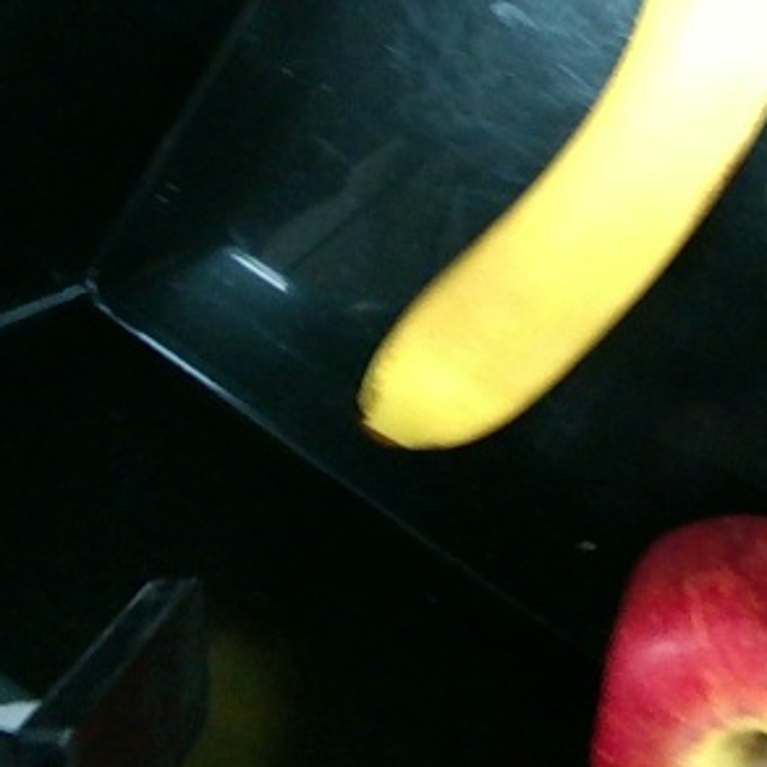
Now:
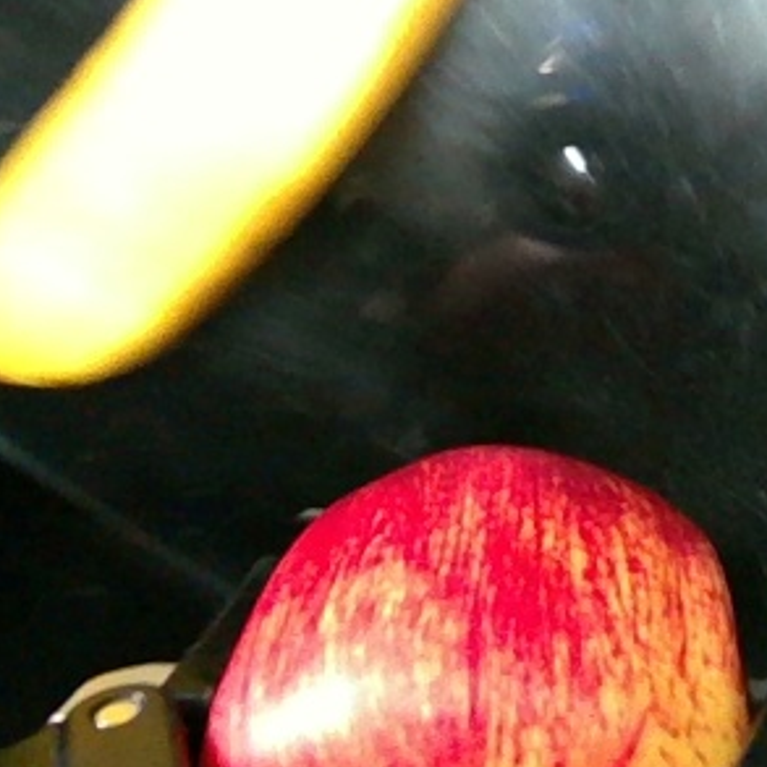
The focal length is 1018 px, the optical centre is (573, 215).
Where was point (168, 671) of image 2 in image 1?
on the gripper
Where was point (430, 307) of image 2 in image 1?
[683, 393]
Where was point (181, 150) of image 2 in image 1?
[548, 292]
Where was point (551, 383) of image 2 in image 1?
out of view
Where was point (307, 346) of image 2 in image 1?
[589, 420]
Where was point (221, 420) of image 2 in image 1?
[521, 473]
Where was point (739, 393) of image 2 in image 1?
out of view
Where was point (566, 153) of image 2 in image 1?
out of view
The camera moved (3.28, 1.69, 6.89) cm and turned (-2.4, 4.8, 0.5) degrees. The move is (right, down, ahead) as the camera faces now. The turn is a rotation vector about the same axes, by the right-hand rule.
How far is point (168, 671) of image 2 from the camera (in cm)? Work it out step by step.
Same point in image 1: it moves with the camera, so can't triangulate
Depth: about 12.0 cm
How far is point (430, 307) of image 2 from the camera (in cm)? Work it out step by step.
Same point in image 1: (683, 393)
Lens distortion: small
Corrected for the turn = (683, 393) rotated by (2.4, -4.8, -0.5) degrees = (598, 348)
Shift in x = 598 - 430 = 168 px
Pixels from centre = 598 - 573 = 25 px
Depth = (focal length * move right - pixels from centre * move ahead) / shift = (1018 * 3.28 - 25 * 6.89) / 168 = (3339.04 - 172.25) / 168 = 3166.79 / 168 = 18.8 cm
